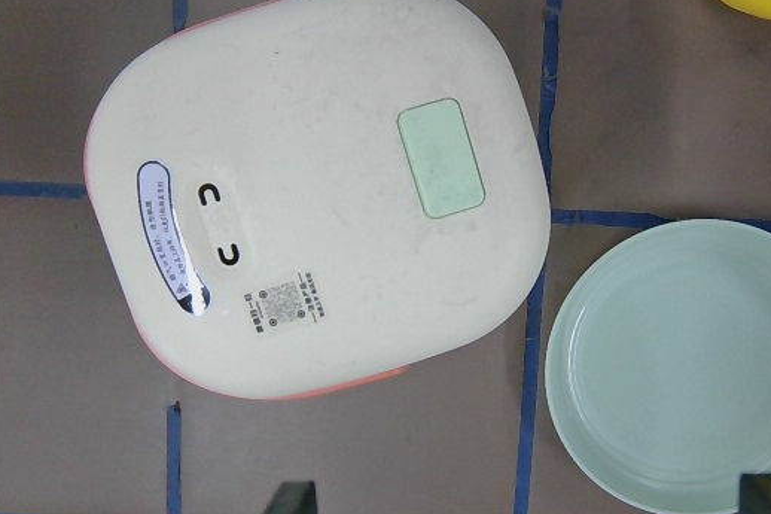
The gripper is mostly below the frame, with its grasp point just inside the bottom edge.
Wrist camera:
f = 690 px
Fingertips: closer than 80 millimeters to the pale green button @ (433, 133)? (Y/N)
N
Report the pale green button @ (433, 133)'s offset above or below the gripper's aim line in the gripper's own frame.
91 millimeters up
